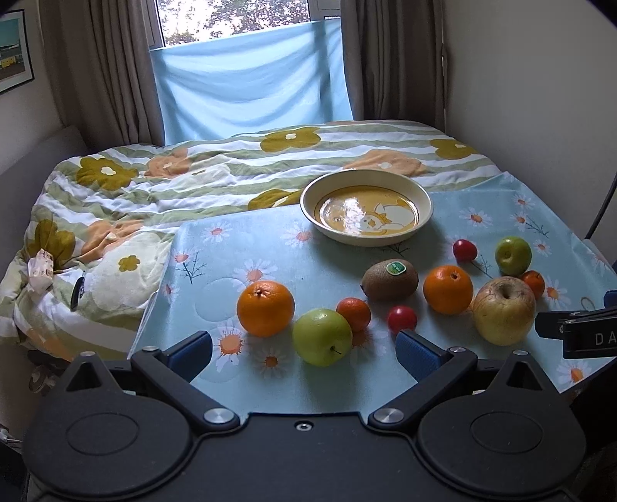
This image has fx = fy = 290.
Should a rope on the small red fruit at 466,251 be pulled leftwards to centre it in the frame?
Yes
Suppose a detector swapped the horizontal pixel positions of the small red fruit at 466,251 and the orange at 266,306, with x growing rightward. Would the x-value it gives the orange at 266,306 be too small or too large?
Too large
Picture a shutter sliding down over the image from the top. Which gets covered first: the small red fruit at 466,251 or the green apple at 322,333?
The small red fruit
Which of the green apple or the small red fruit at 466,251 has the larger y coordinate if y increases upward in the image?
The small red fruit
